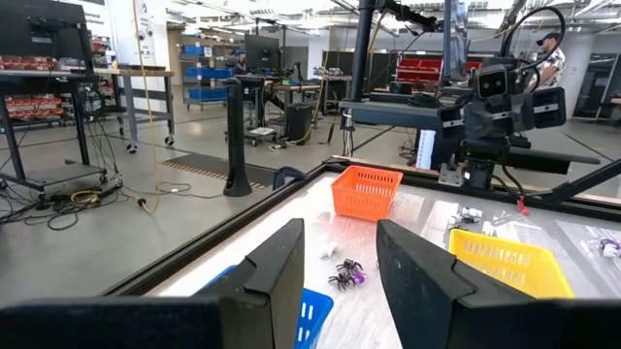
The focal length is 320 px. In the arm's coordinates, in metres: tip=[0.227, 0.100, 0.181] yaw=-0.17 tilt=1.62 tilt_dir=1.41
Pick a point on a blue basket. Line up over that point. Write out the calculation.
Blue basket: at (317, 303)
Spot straight below the gripper: below the image
Gap right in the image ≈ -0.001 m
Gap up in the image ≈ 0.133 m
Image right, in the arm's axes = (cos(yaw), sin(yaw)) = (cos(-0.17), sin(-0.17)) = (0.986, -0.169)
Image up, in the arm's axes = (-sin(yaw), cos(yaw)) = (0.169, 0.986)
Move = gap right × image right + gap up × image up = -0.001 × (0.986, -0.169) + 0.133 × (0.169, 0.986) = (0.021, 0.131) m
Goal = tip + move = (0.227, 0.100) + (0.021, 0.131) = (0.248, 0.231) m
Distance to move = √(0.021² + 0.131²) = 0.133 m
Lined up already (within 0.02 m)? 0.133 ≥ 0.02, so no
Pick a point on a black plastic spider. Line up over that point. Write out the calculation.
Black plastic spider: at (343, 277)
Spot straight below the gripper: below the image
Gap right in the image ≈ 0.034 m
Gap up in the image ≈ 0.242 m
Image right, in the arm's axes = (cos(yaw), sin(yaw)) = (cos(-0.17), sin(-0.17)) = (0.986, -0.169)
Image up, in the arm's axes = (-sin(yaw), cos(yaw)) = (0.169, 0.986)
Move = gap right × image right + gap up × image up = 0.034 × (0.986, -0.169) + 0.242 × (0.169, 0.986) = (0.074, 0.233) m
Goal = tip + move = (0.227, 0.100) + (0.074, 0.233) = (0.301, 0.333) m
Distance to move = √(0.074² + 0.233²) = 0.244 m
Lined up already (within 0.02 m)? 0.244 ≥ 0.02, so no
